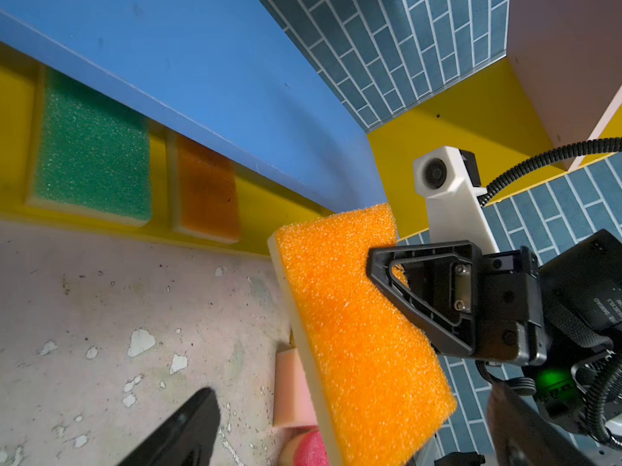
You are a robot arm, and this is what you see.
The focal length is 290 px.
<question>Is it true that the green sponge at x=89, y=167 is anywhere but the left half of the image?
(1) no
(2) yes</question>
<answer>(1) no</answer>
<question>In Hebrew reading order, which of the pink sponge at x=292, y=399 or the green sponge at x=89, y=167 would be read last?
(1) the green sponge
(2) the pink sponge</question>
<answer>(1) the green sponge</answer>
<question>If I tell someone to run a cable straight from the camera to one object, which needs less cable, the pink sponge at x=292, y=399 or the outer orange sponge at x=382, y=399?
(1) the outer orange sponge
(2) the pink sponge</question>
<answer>(1) the outer orange sponge</answer>
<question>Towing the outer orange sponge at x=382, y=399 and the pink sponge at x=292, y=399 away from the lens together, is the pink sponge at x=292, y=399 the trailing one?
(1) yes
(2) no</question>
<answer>(2) no</answer>
